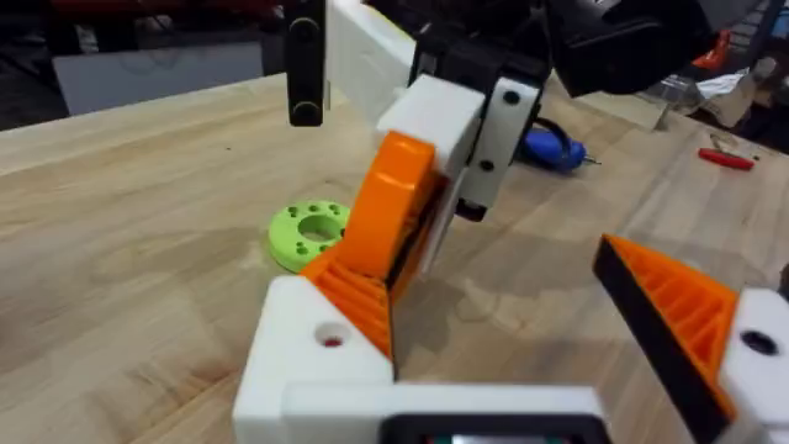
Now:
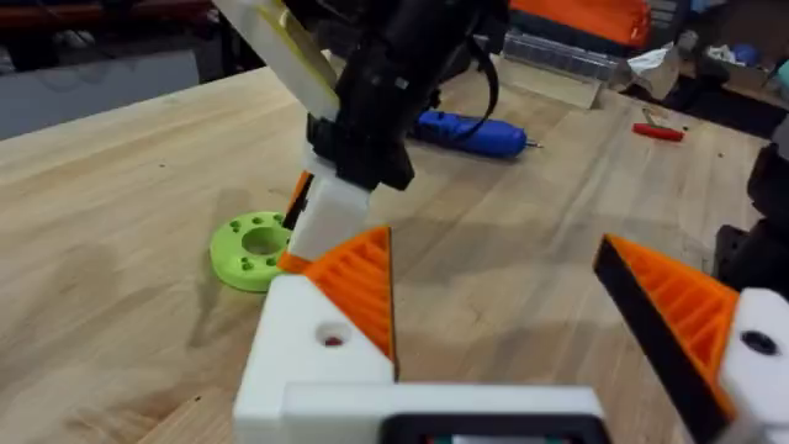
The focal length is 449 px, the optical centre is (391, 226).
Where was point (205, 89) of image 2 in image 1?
[270, 80]
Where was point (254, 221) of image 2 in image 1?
[311, 208]
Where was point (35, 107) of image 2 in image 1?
[112, 86]
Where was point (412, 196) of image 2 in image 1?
hidden
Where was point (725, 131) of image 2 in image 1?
out of view
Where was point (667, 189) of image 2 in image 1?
[731, 218]
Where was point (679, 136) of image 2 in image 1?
[749, 165]
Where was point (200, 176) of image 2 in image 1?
[263, 162]
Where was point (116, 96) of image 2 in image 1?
[185, 82]
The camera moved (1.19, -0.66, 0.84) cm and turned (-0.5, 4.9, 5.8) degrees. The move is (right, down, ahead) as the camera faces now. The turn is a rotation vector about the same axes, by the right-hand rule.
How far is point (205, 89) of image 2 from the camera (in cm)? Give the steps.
Match in image 1: (270, 80)
Lens distortion: small
Corrected for the turn = (270, 80) rotated by (0.5, -4.9, -5.8) degrees = (212, 87)
Shift in x = 212 − 205 = 7 px, too small to triangulate
Estimated depth ≈ 66.6 cm
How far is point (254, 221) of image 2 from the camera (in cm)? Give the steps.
Match in image 1: (311, 208)
Lens distortion: small
Corrected for the turn = (311, 208) rotated by (0.5, -4.9, -5.8) degrees = (269, 214)
Shift in x = 269 − 254 = 15 px
Pixels from centre = 269 − 391 = -122 px
Depth = (focal length × move right − pixels from centre × move ahead) / shift = (449 × 1.19 − (-122) × 0.84) / 15 = (534.31 − (-102.48)) / 15 = 636.79 / 15 = 42.5 cm
